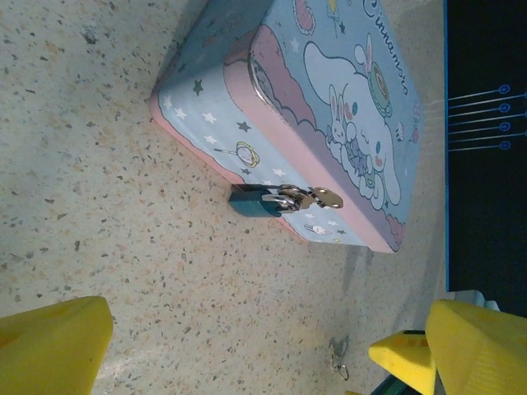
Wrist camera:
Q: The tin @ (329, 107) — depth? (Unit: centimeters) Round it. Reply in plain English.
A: That's 15 cm.
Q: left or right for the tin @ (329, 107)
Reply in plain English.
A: Right, I think.
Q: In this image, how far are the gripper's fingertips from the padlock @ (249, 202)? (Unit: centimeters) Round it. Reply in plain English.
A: Distance is 10 cm.
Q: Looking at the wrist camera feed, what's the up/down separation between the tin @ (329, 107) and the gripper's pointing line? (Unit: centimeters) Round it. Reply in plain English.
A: Target offset 4 cm up.
